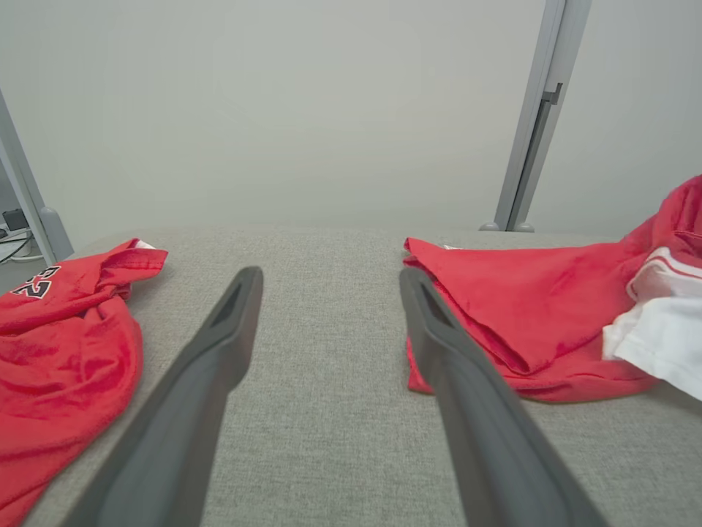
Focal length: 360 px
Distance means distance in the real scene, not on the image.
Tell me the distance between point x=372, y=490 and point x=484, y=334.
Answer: Roughly 12.3 centimetres
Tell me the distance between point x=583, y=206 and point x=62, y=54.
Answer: Roughly 103.3 centimetres
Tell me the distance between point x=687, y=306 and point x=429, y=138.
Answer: Roughly 50.0 centimetres
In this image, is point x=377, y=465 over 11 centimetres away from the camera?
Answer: Yep
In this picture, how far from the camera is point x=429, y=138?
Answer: Roughly 65.6 centimetres
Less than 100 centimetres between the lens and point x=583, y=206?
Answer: Yep
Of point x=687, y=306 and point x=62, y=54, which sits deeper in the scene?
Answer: Point x=62, y=54
